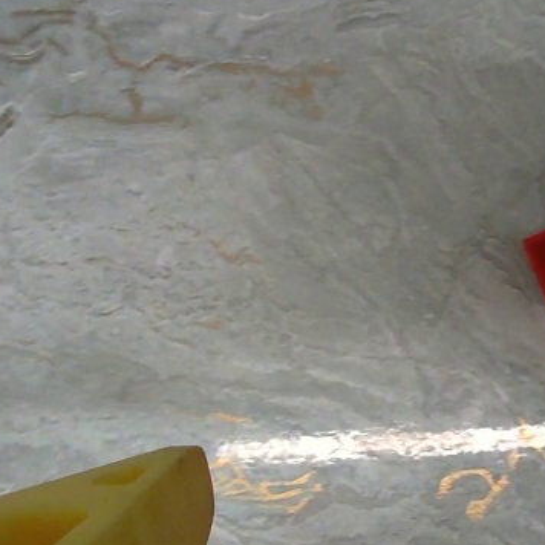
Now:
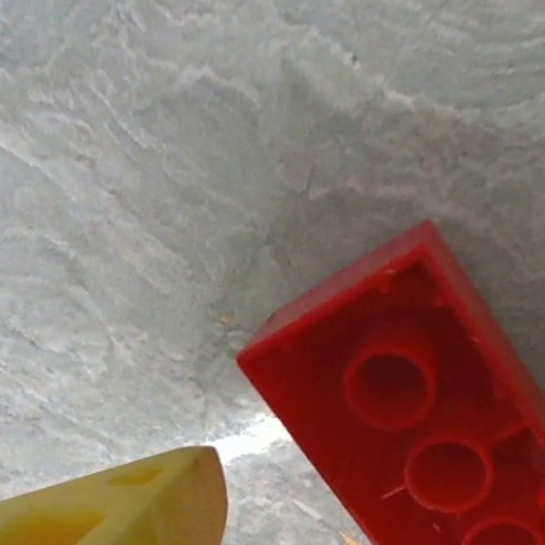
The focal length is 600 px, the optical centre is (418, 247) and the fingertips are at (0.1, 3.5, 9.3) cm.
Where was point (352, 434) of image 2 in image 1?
out of view
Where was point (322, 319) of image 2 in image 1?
out of view
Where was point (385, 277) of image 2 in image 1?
out of view
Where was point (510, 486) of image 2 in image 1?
out of view
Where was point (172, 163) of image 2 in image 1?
[488, 109]
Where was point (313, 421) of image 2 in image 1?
out of view
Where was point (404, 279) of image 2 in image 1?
out of view
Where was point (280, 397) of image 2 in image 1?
out of view
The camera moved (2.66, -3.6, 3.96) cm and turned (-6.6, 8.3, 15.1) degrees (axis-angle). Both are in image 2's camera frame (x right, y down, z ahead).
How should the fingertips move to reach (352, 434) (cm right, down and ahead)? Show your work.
Match in image 1: out of view, so can't triangulate
Estimated depth ≈ 8.7 cm
Right of the camera = (x - centre x) × depth / focal length = (352 - 418) × 8.7 / 600 = -1.0 cm
Down from the camera = (y - centre y) × depth / focal length = (434 - 247) × 8.7 / 600 = 2.7 cm
From the fingertips = (right, down, depth) - fingertips = (-1.0, 2.7, 8.7) - (0.1, 3.5, 9.3) = (-1.1, -0.8, -0.6) cm
Would the fingertips close on that exact spot? maybe
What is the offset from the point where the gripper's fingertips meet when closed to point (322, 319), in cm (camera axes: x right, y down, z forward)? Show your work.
Match in image 1: out of view, so can't triangulate
Estimated depth ≈ 8.6 cm
Right of the camera = (x - centre x) × depth / focal length = (322 - 418) × 8.6 / 600 = -1.4 cm
Down from the camera = (y - centre y) × depth / focal length = (319 - 247) × 8.6 / 600 = 1.0 cm
From the fingertips = (right, down, depth) - fingertips = (-1.4, 1.0, 8.6) - (0.1, 3.5, 9.3) = (-1.5, -2.5, -0.7) cm
Would the fingertips close on that exact spot? no
